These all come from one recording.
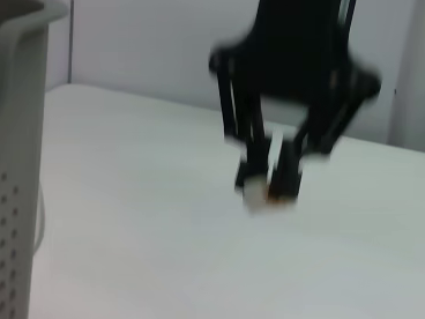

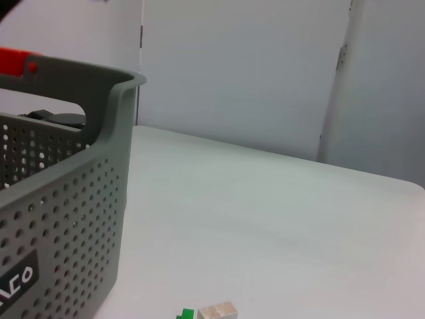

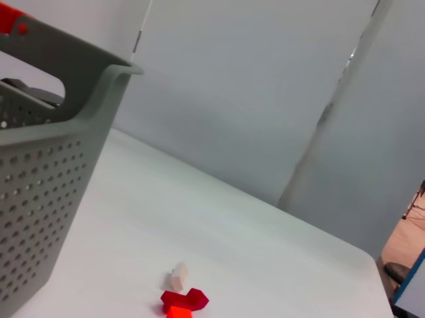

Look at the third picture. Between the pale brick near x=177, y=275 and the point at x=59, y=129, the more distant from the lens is the pale brick near x=177, y=275.
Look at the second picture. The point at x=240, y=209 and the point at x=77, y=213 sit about 32.8 cm from each other.
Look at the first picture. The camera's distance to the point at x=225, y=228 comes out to 56.0 cm.
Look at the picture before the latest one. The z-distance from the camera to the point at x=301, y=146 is 85.1 cm.
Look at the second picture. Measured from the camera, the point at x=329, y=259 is 46.9 cm away.
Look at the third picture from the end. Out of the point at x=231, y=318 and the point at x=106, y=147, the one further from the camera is the point at x=106, y=147.
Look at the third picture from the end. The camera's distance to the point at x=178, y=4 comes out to 82.9 cm.
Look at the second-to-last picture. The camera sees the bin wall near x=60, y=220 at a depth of 24.6 cm.
